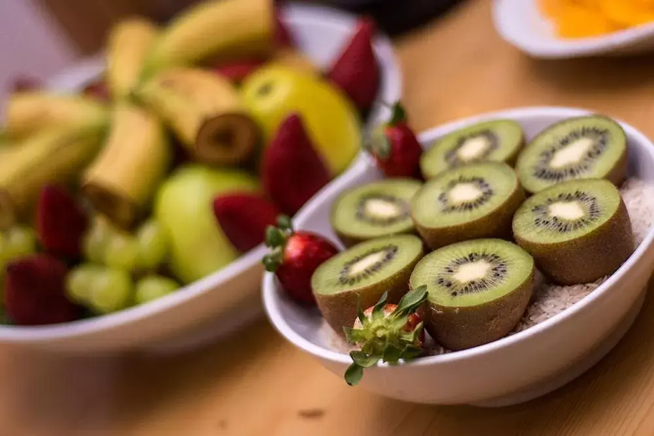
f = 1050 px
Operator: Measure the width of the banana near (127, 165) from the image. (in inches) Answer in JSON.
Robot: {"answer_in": 1.4}
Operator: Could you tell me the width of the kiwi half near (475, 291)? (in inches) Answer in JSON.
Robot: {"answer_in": 1.8}
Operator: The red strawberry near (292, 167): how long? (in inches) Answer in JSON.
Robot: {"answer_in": 1.9}
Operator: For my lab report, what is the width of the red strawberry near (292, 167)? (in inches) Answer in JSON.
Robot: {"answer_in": 1.3}
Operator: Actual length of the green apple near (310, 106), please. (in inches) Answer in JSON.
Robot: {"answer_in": 2.7}
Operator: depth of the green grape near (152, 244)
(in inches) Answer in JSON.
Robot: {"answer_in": 20.6}
